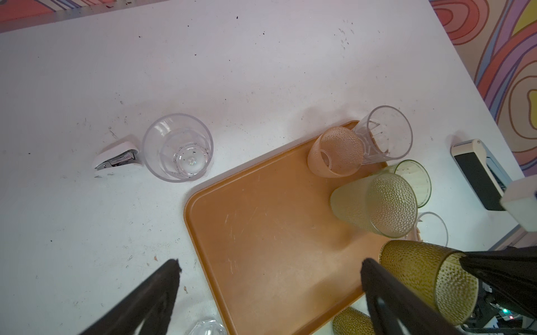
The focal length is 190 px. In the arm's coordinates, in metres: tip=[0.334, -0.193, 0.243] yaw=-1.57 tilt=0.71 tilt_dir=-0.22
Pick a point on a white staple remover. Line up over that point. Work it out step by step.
White staple remover: at (116, 159)
Spot straight below the gripper: (241, 229)
Error right in the picture ≈ -0.189 m
Error up in the picture ≈ 0.098 m
Picture right, in the arm's axes = (cos(yaw), sin(yaw)) = (cos(-1.57), sin(-1.57)) = (0.001, -1.000)
Picture up, in the arm's axes = (-sin(yaw), cos(yaw)) = (1.000, 0.001)
Move = error right × picture right + error up × picture up = -0.189 × (0.001, -1.000) + 0.098 × (1.000, 0.001) = (0.098, 0.189) m
New position = tip + move = (0.334, -0.193) + (0.098, 0.189) = (0.432, -0.004) m
Length of the move = √(0.098² + 0.189²) = 0.213 m
Lined up to begin with (within 0.02 m)? 0.213 ≥ 0.02, so no
